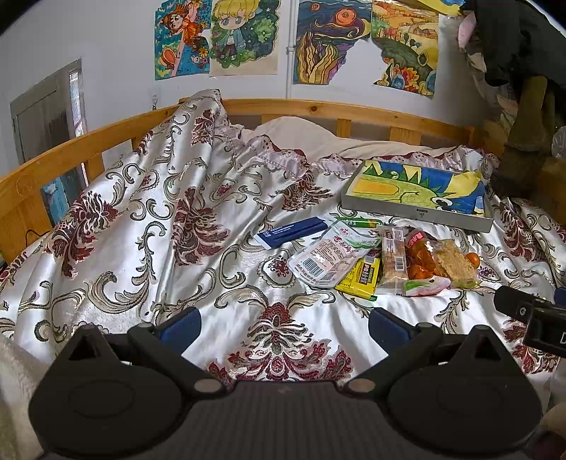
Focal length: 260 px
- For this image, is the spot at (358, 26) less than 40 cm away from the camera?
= No
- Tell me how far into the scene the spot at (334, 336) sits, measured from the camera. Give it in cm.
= 28.2
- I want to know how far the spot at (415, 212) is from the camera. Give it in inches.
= 19.6
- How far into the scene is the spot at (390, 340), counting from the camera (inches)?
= 4.3
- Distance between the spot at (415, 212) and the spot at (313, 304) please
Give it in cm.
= 32.5
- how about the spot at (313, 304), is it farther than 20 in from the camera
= No
